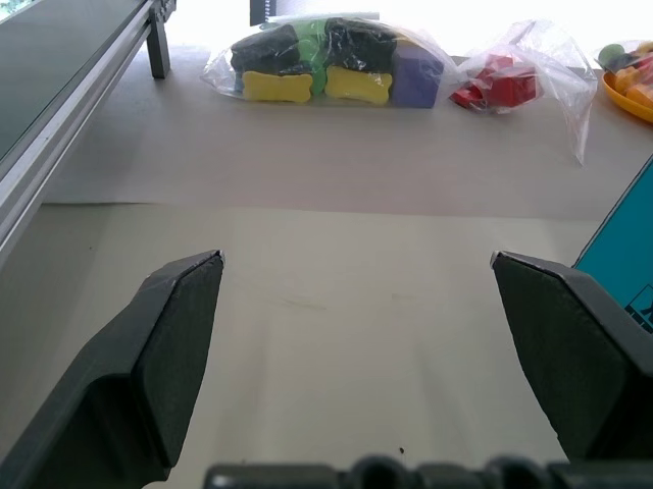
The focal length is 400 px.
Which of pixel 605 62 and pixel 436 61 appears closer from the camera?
pixel 436 61

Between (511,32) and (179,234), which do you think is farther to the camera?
(511,32)

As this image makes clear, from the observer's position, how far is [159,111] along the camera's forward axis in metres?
0.37

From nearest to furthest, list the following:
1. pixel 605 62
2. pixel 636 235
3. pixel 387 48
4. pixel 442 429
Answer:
pixel 442 429 → pixel 636 235 → pixel 387 48 → pixel 605 62

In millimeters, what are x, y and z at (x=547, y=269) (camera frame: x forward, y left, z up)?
(81, -45, -5)

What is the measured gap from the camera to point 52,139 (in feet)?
0.63

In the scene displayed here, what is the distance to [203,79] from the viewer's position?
41.7 cm

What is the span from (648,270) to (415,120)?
0.26 metres

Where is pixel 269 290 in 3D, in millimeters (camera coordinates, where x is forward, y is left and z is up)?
(215, 30, -24)

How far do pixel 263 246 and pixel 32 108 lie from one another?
13.8 cm

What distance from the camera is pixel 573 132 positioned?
0.37 meters

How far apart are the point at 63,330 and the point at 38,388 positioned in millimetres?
29

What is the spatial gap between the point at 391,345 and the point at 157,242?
0.479 ft

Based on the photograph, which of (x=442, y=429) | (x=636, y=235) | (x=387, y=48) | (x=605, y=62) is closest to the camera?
(x=442, y=429)

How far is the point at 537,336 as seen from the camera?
0.272 feet

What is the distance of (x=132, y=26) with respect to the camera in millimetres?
326

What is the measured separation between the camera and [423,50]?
0.40 m

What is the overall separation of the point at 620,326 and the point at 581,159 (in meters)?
0.37

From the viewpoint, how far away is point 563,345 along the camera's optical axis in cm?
7.3

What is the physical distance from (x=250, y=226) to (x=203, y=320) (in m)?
0.17

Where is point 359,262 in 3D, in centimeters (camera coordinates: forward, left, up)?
(23.9, -2.0, -1.0)

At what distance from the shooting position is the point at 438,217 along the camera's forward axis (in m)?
0.28
